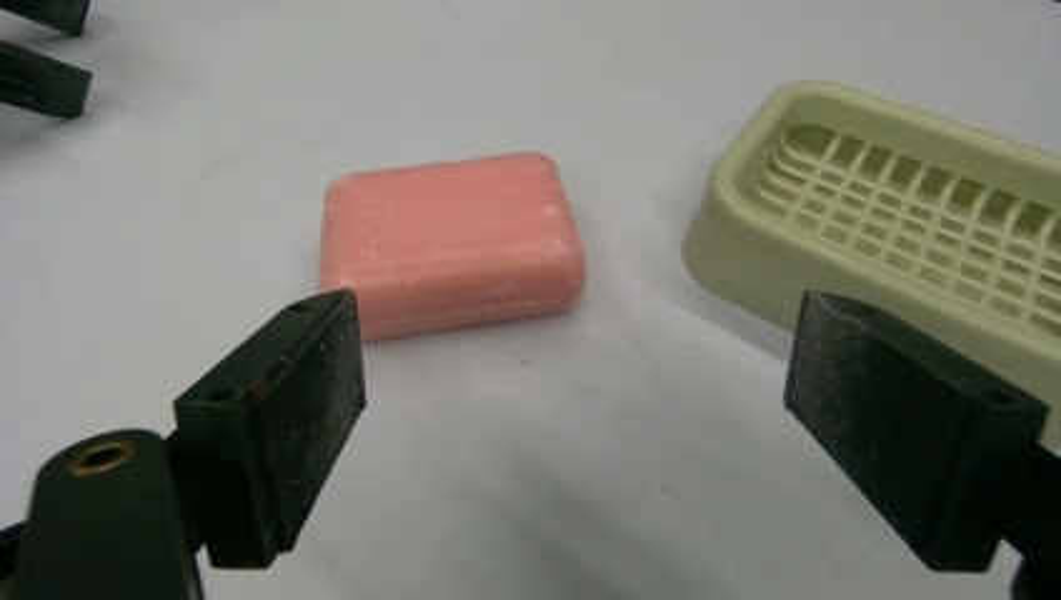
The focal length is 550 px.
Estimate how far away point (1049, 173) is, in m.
0.168
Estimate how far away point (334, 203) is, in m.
0.167
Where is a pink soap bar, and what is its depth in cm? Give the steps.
Pixel: (451, 246)
Edge pixels: (320, 263), (573, 227)
Size in the image = √((573 - 320)² + (263 - 227)²) = 256 px
Physical size ≈ 7.4 cm
Distance = focal length · physical size / size in the image = 550 · 7.4 / 256 = 15.9 cm
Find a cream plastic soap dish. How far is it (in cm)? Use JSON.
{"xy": [874, 206], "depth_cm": 18.0}
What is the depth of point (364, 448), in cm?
15.1
